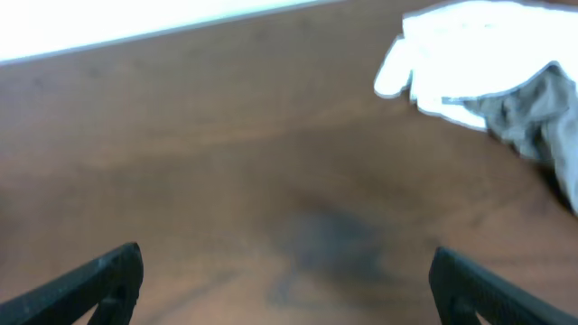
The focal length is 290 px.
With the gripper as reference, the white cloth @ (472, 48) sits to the right.
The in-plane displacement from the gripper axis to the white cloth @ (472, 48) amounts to 24.3 cm right and 4.8 cm up.
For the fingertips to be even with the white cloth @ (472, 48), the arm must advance 33.9 cm.
